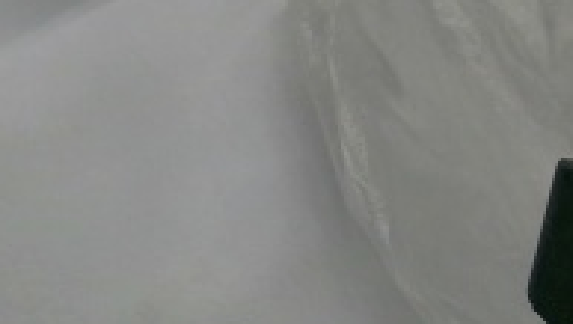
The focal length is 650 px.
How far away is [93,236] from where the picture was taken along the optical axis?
0.493 ft

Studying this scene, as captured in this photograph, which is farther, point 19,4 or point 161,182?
point 19,4

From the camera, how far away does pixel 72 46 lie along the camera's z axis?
0.19 metres

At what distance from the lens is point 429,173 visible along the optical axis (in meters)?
0.17

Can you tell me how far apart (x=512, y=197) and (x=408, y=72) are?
0.152ft

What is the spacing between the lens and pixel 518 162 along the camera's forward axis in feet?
0.58

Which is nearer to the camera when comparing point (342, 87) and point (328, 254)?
point (328, 254)

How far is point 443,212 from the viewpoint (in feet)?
0.55

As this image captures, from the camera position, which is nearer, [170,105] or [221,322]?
[221,322]

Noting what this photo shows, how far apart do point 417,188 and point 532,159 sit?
0.03 metres

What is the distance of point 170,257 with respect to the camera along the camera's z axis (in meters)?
0.15

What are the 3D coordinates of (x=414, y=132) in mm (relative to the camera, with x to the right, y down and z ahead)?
(33, -8, 182)

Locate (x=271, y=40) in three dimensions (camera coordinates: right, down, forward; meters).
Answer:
(-0.005, -0.037, 0.200)

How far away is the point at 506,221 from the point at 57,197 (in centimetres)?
11.1

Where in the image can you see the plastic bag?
(526, 34)

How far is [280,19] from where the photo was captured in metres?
0.21

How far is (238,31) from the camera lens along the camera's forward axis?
201mm

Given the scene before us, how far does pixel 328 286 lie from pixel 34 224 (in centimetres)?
7.2
